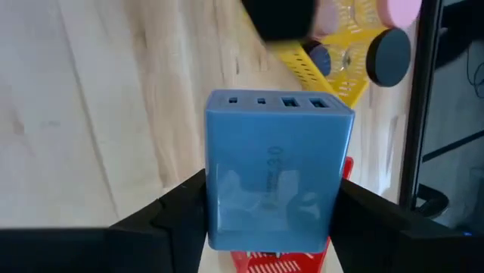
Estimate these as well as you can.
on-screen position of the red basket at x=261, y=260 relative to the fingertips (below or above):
Below.
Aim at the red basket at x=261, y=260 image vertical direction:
Down.
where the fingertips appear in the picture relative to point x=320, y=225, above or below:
Above.
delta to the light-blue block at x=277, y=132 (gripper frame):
Right by 0.0 inches, up by 1.2 inches, back by 1.0 inches.
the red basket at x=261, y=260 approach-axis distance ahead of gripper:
4.9 inches.
